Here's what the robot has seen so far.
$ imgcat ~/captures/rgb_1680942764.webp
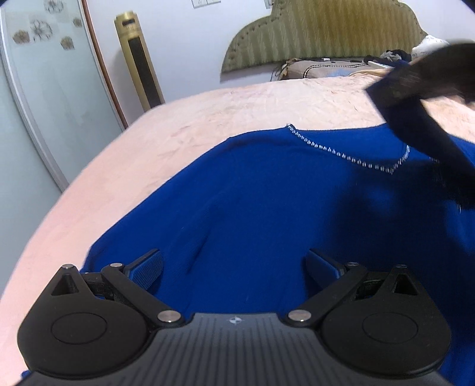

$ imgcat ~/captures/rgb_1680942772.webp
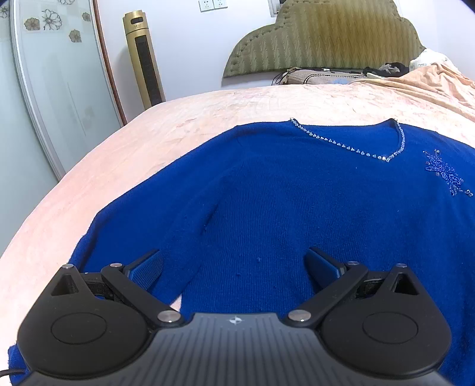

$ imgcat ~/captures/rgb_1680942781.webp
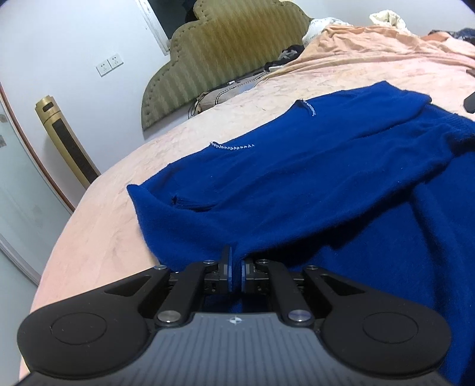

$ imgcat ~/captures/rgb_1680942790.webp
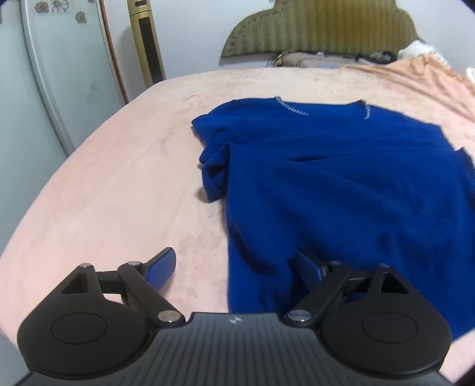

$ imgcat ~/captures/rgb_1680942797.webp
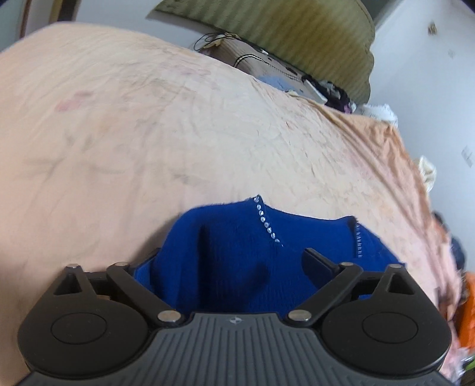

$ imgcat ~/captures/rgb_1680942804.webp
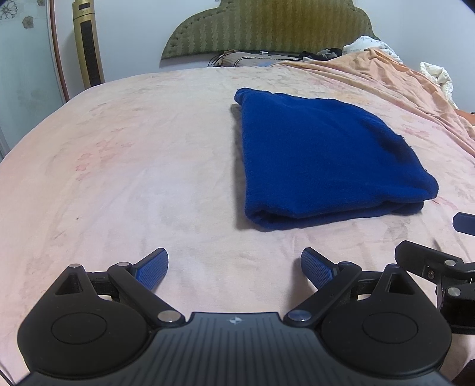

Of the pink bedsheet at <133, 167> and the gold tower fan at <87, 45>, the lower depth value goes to the pink bedsheet.
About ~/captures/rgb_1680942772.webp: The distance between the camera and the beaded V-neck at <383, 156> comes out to 8.7 inches.
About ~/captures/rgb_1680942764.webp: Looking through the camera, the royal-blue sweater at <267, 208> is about 7.7 inches away.
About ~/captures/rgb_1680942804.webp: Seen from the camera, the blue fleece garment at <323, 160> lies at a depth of 7.7 inches.
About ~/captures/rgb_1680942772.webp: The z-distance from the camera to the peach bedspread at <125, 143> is 16.0 inches.
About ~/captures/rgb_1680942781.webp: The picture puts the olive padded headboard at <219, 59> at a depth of 55.3 inches.
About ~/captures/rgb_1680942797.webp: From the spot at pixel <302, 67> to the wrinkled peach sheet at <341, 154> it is 48.5 inches.
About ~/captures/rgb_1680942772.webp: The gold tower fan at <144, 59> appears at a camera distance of 37.8 inches.
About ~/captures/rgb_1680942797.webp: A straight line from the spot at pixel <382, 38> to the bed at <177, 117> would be 81.9 inches long.
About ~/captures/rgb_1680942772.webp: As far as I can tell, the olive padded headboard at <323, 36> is 44.7 inches from the camera.
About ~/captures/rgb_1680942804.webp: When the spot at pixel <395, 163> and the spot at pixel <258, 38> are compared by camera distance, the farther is the spot at pixel <258, 38>.
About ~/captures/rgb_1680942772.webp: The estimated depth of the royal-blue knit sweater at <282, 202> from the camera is 7.3 inches.
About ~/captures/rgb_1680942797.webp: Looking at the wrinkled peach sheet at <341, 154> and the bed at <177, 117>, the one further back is the wrinkled peach sheet.
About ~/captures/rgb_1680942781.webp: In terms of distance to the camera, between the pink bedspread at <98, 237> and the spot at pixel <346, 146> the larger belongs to the pink bedspread at <98, 237>.
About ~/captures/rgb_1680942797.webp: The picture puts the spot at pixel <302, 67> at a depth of 54.2 inches.
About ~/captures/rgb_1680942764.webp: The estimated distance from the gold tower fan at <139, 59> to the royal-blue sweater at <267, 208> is 45.9 inches.
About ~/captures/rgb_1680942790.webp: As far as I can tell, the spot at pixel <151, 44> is 39.3 inches from the camera.
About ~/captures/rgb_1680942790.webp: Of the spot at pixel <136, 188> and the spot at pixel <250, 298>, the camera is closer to the spot at pixel <250, 298>.
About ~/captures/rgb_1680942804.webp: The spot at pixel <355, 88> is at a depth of 20.7 inches.
